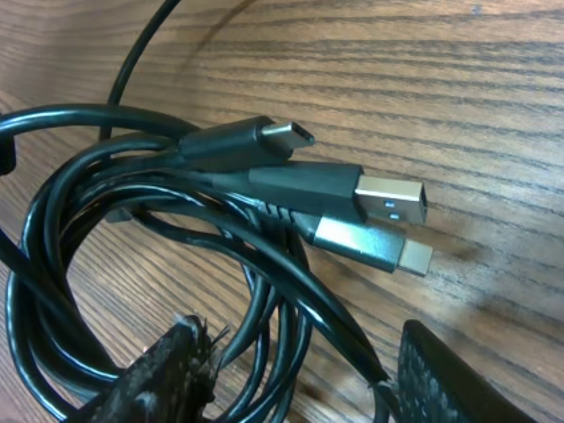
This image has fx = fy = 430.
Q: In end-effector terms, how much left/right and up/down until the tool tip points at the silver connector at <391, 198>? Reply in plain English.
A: Centering the claw on the silver connector at <391, 198> means moving it 0.017 meters right and 0.032 meters up.
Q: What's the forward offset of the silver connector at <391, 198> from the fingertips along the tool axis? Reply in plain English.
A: Along the gripper's pointing direction, the silver connector at <391, 198> lies ahead of the fingertips by 0.006 meters.
